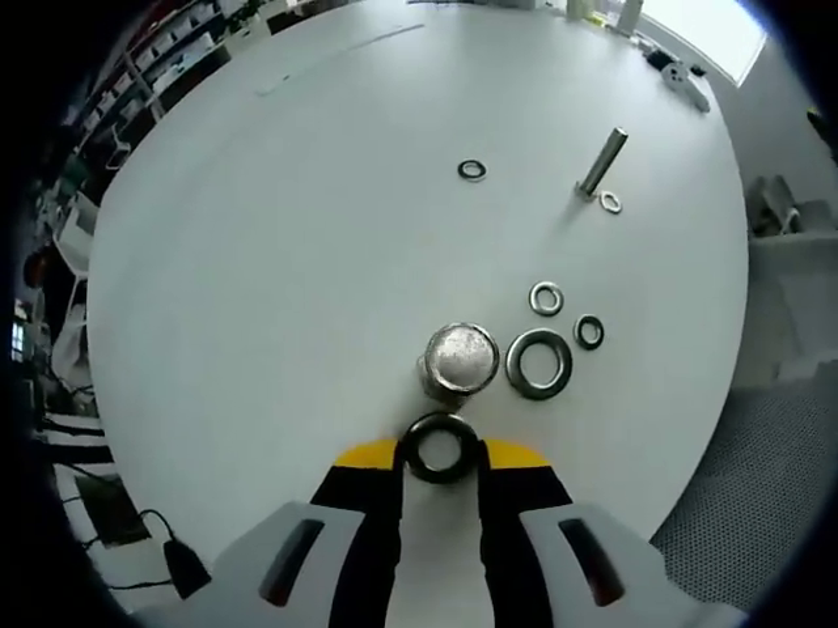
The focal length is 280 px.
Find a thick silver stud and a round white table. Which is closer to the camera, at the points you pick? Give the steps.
Thick silver stud: at (458, 359), depth ≈ 6.7 cm
Round white table: at (288, 236), depth ≈ 15.4 cm
Compare the depths: 6.7 < 15.4
Answer: thick silver stud
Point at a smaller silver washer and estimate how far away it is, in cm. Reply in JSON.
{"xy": [546, 300], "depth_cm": 14.0}
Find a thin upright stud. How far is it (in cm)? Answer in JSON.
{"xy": [601, 161], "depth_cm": 12.4}
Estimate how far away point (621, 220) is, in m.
0.153
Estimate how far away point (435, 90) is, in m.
0.192
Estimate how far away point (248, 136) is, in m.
0.192
